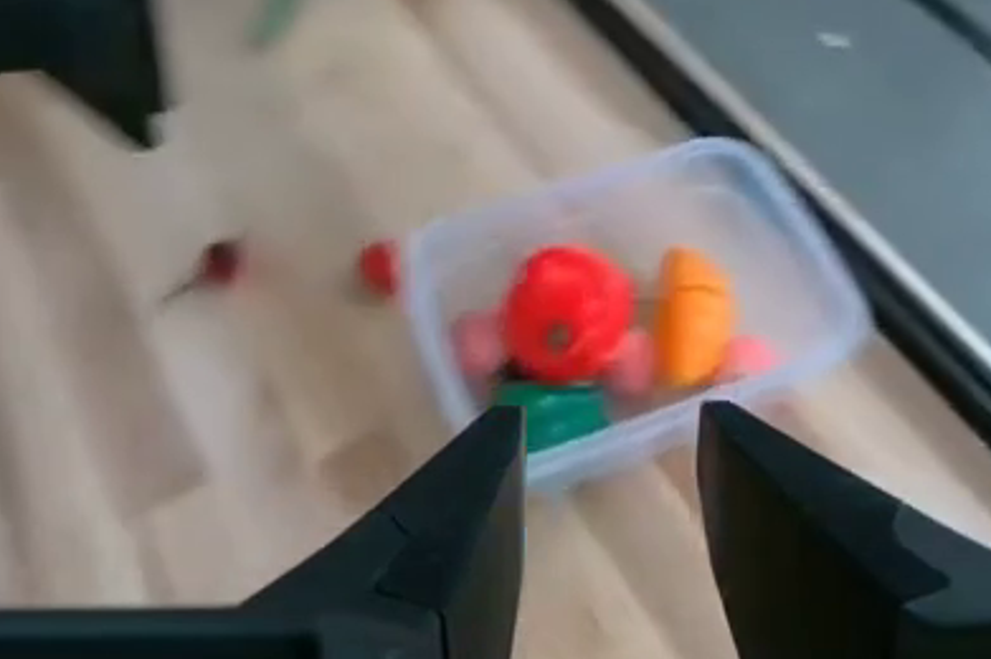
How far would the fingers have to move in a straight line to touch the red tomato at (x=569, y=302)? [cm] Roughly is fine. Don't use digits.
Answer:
twenty-four centimetres
